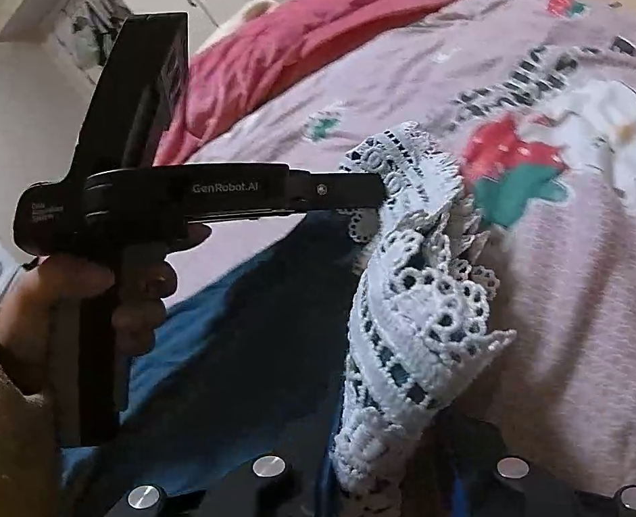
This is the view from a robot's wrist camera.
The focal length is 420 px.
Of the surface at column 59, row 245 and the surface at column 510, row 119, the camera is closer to the surface at column 59, row 245.
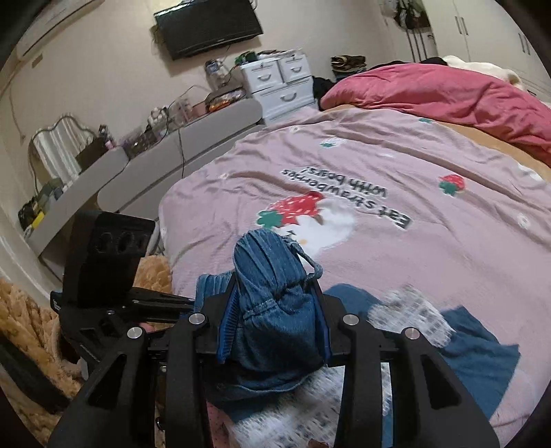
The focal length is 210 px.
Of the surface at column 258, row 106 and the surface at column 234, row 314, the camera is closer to the surface at column 234, row 314.
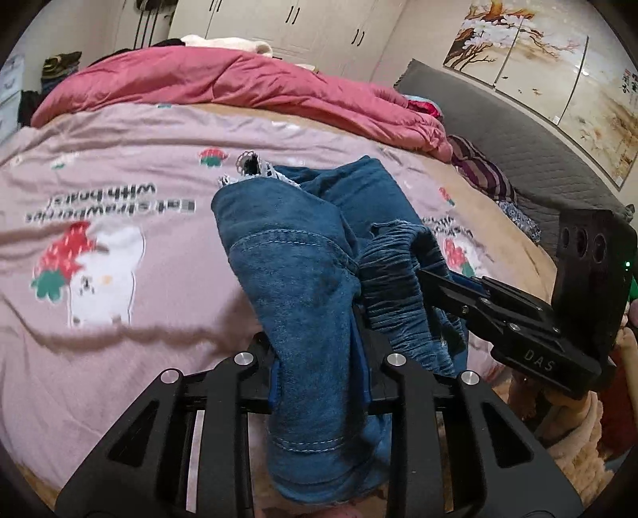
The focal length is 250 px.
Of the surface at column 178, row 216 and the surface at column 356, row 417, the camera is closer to the surface at column 356, row 417.
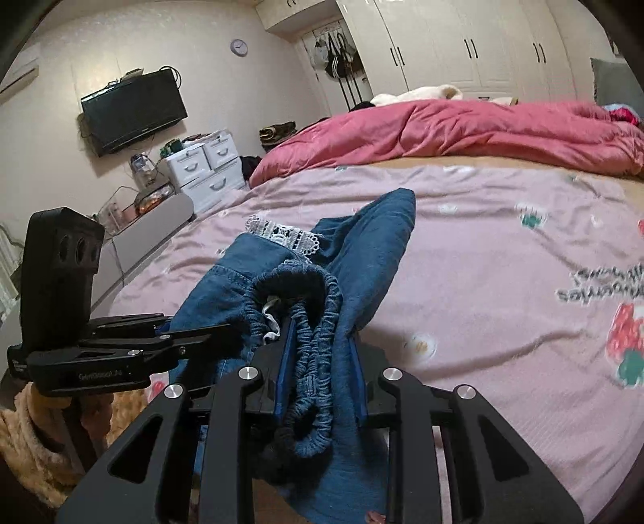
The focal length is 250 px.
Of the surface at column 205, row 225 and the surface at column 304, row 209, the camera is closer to the surface at column 304, row 209.
